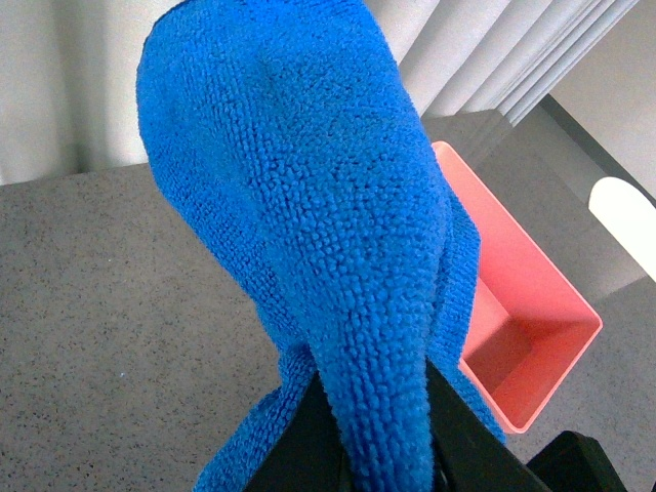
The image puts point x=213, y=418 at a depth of 373 mm.
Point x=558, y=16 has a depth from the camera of 706 mm.
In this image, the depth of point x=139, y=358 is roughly 377 mm.
